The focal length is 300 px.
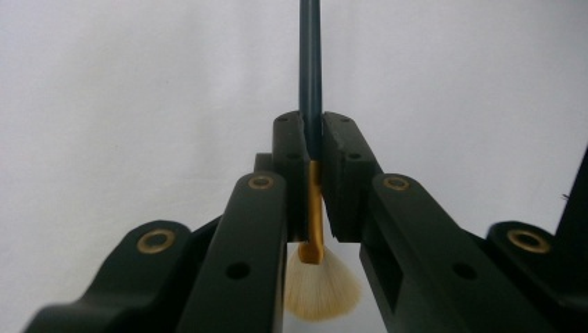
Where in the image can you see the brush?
(309,63)

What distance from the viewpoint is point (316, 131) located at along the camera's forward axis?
0.379ft

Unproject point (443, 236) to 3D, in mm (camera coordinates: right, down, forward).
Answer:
(31, 14, 62)

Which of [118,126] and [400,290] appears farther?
[118,126]

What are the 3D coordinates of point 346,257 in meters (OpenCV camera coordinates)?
(0.026, 0.045, 0.150)

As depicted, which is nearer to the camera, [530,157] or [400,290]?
[400,290]

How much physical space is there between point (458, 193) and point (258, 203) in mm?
134

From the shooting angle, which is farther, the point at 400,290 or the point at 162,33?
the point at 162,33

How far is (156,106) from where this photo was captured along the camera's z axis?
0.159 metres

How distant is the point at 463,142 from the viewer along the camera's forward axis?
0.559 ft

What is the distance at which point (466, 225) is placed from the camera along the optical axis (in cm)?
16.1

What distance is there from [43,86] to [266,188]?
0.153 m

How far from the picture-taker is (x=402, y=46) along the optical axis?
7.05 inches

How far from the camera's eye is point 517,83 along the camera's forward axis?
0.181m

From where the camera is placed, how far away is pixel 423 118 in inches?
6.74

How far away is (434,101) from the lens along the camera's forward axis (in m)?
0.174

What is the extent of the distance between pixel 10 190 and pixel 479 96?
25.5 centimetres
